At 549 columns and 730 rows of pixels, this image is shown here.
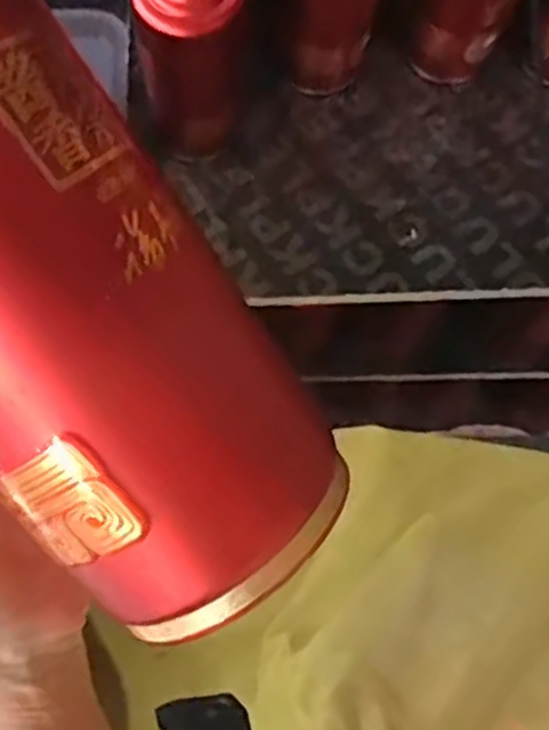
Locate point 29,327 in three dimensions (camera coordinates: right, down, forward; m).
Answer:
(-0.056, -0.008, 0.177)

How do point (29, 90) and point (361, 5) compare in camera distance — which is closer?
point (29, 90)

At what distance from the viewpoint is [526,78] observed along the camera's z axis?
0.763 metres

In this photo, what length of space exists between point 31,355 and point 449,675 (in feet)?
0.811

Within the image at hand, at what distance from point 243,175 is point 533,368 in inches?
15.65

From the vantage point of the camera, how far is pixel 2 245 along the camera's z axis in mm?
172

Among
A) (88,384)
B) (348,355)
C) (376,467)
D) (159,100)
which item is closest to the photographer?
(88,384)

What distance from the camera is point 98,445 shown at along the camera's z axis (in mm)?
182

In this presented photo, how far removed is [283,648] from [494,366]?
1.692 ft

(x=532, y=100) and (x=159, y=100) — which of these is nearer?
(x=159, y=100)

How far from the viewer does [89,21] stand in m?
1.112

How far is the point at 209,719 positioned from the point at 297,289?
43.4 centimetres

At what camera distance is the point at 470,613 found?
36.6 centimetres

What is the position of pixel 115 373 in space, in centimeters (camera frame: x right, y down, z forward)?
(-3.7, 0.2, 18.3)

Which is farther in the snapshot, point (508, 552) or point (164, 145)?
point (164, 145)

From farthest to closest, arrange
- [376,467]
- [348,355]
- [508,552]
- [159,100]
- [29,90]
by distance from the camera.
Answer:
[348,355] → [159,100] → [376,467] → [508,552] → [29,90]

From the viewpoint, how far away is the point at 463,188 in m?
0.734

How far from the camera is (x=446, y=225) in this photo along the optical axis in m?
0.716

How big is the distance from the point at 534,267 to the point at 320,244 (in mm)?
182

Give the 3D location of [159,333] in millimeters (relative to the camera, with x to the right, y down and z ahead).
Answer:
(-27, -8, 187)

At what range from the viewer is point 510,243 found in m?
0.711

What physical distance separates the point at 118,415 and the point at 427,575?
0.271 metres

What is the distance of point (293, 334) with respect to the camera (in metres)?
0.887
